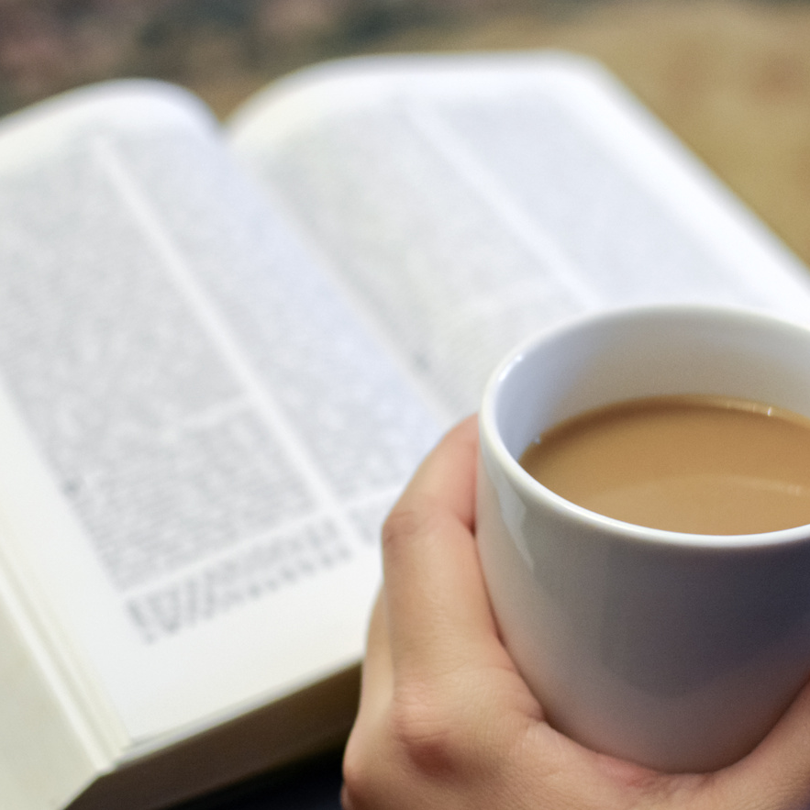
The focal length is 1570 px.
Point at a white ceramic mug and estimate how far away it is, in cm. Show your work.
Pixel: (664, 590)
Endpoints: (597, 748), (776, 319)
Size in pixels = √((776 - 597)² + (748 - 319)²) = 465 px
Real size ≈ 8.9 cm
Distance from the camera = focal length · real size / size in pixels = 1570 · 8.9 / 465 = 30.0 cm
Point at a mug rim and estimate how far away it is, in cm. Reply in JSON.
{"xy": [703, 539], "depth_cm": 27.2}
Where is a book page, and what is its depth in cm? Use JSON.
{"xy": [147, 398], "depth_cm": 45.9}
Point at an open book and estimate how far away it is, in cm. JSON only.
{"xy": [182, 393], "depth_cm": 46.0}
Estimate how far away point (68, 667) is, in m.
0.393
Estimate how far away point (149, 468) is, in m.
0.439
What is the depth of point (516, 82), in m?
0.603
